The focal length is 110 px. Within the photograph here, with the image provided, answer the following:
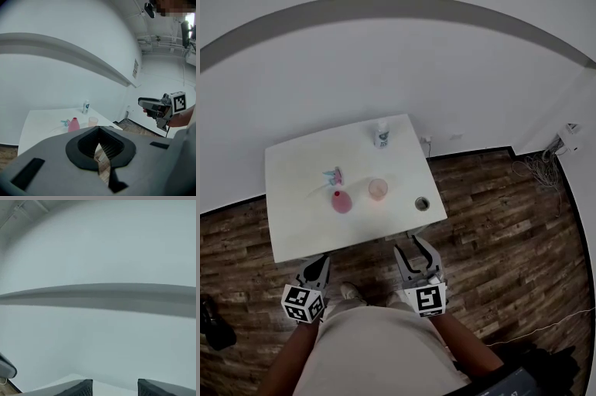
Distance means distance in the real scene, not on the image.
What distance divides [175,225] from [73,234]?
0.967m

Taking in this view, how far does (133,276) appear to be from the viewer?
73.6 centimetres

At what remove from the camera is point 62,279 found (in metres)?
1.034

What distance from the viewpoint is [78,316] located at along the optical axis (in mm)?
1028

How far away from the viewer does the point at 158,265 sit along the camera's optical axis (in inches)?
26.94

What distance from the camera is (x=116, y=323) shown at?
84.0 cm

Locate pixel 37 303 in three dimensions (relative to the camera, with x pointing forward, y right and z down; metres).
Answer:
(1.392, -0.760, 0.045)

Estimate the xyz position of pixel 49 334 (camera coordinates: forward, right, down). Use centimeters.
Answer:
(114.6, -53.4, 37.5)

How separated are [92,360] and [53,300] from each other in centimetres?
78.3

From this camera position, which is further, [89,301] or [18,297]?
[18,297]

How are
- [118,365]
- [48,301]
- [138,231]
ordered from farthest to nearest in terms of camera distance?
1. [48,301]
2. [138,231]
3. [118,365]

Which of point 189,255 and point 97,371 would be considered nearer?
point 189,255

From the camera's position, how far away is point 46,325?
3.932ft

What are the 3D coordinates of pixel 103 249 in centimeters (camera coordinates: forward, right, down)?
(93.5, 3.7, -40.3)

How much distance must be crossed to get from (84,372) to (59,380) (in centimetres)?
24.9

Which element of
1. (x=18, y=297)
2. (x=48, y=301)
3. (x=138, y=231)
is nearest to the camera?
(x=138, y=231)

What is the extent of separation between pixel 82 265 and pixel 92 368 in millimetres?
859

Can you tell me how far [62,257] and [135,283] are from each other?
796mm

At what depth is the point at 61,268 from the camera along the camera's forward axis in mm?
1096

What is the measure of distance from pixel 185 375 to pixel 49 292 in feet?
4.968

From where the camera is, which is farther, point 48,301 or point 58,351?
point 48,301

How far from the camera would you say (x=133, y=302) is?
835mm

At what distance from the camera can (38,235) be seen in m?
1.668
